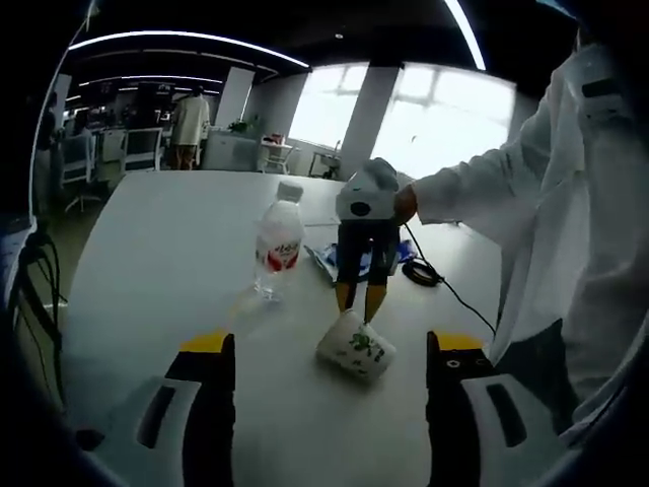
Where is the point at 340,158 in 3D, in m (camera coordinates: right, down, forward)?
(0.152, -1.375, 3.354)

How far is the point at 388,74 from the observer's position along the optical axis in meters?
2.46

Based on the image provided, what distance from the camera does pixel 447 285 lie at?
1.726ft

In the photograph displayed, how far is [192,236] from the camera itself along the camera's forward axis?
0.38 meters

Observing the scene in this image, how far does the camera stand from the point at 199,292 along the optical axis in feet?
0.88

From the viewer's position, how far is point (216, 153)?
1.31m

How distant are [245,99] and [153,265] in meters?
6.16

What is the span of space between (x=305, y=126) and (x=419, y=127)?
8.090 feet

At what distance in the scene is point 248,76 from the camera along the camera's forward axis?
13.776 ft

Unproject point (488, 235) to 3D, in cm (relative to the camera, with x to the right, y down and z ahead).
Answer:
(174.6, -6.7, 190.7)

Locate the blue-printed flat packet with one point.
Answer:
(327,259)

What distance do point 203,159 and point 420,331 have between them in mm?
1624

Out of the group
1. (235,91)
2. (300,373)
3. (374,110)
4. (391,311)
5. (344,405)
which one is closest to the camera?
(344,405)

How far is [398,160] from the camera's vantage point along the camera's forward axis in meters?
2.69

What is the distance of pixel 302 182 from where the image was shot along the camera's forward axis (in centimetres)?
109.8

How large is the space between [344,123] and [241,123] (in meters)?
1.76

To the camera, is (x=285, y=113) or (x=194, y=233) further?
(x=285, y=113)

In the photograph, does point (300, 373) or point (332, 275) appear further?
point (332, 275)
